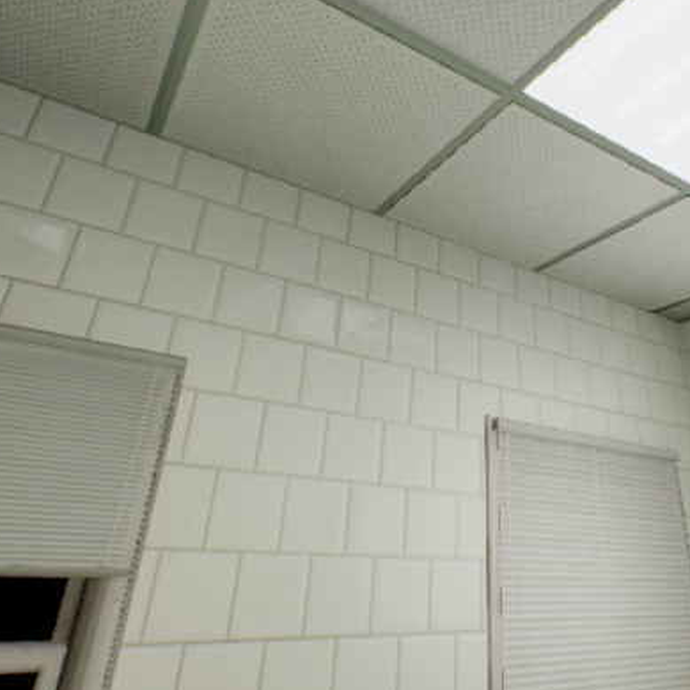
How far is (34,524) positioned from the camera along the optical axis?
1828 millimetres

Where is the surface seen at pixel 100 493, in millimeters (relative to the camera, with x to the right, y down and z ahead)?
(-710, 424, 1911)

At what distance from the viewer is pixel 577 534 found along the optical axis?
2658 millimetres

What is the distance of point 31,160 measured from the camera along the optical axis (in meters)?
2.08

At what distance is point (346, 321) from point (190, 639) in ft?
3.92

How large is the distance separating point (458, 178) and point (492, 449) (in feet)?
4.02

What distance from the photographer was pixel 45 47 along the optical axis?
74.2 inches

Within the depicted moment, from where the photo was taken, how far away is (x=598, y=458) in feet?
9.33

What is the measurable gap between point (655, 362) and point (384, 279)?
1921 mm

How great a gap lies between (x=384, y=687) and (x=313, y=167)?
6.38ft

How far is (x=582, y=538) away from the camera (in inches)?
105

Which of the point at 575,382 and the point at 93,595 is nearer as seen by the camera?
the point at 93,595

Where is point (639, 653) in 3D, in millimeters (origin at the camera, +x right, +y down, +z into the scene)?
(1351, 1382, 2641)

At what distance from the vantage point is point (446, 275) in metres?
2.76

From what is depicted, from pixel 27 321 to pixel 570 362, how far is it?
2448mm

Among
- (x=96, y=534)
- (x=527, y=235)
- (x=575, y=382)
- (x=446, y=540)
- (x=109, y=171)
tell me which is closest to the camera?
(x=96, y=534)

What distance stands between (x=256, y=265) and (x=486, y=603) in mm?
1658

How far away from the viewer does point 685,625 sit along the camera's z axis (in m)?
2.81

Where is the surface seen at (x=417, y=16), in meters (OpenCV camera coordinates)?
(0.21, -0.98, 1.55)

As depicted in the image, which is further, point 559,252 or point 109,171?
point 559,252

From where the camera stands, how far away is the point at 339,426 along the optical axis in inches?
91.8

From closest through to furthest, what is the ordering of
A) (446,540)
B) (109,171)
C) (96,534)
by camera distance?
(96,534) → (109,171) → (446,540)

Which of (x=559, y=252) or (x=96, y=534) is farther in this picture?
(x=559, y=252)
